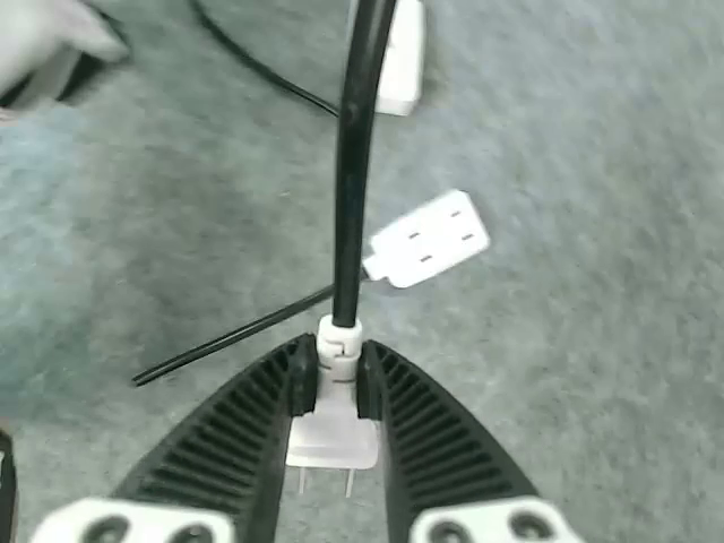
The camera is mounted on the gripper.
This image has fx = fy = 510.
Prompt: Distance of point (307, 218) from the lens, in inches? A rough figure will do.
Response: That's 10 inches.

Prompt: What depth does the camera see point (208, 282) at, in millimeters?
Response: The depth is 258 millimeters.

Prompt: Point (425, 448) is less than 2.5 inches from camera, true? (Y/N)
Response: N.

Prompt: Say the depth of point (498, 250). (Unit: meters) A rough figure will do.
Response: It's 0.26 meters away.

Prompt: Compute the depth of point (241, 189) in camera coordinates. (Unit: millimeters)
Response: Somewhere near 256 millimeters.

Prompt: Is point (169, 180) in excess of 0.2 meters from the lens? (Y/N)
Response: Y.

